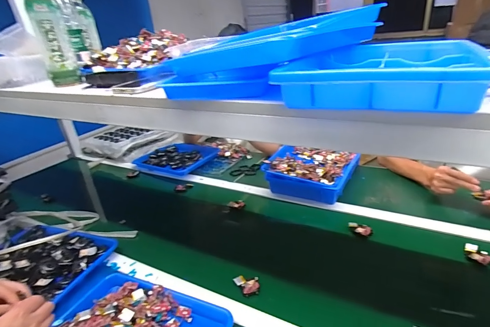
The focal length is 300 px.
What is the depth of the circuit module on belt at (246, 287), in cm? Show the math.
Opposite edges: (234, 283), (259, 283)
True span ≈ 5.5 cm
Span in the image = 259 - 234 = 25 px
Depth = focal length * true span / span in the image = 300 * 5.5 / 25 = 66.0 cm
